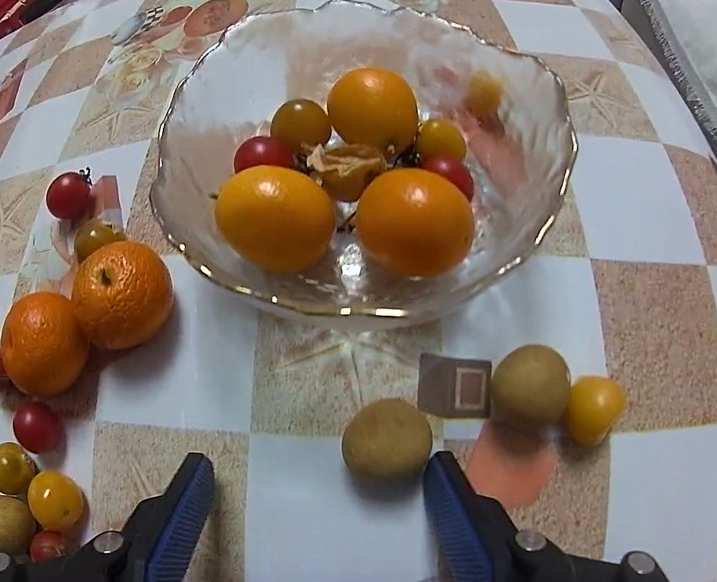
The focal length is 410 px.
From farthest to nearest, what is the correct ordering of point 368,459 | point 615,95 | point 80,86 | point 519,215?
point 80,86 → point 615,95 → point 519,215 → point 368,459

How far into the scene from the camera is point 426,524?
0.112 m

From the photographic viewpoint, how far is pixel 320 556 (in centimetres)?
10.8

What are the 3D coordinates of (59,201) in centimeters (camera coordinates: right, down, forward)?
(-12.9, -4.6, 14.4)

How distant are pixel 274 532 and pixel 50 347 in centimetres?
9.7

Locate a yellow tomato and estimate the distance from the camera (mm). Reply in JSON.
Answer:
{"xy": [595, 408], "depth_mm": 107}

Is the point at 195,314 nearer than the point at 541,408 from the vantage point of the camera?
No

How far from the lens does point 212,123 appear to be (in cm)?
13.3

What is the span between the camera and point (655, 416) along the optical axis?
0.389 ft

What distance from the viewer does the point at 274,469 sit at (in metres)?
0.119

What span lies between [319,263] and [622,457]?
0.421ft

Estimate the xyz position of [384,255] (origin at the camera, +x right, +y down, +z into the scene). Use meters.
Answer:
(0.008, -0.010, 0.121)

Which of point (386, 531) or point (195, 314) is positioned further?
point (195, 314)

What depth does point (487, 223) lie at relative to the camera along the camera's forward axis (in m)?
0.145

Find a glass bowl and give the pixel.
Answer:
(528, 234)

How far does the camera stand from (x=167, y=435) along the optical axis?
12.3 cm

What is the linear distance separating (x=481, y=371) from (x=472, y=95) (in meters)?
0.112

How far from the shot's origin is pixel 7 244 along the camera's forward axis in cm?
15.6

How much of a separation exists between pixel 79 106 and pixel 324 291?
201 mm
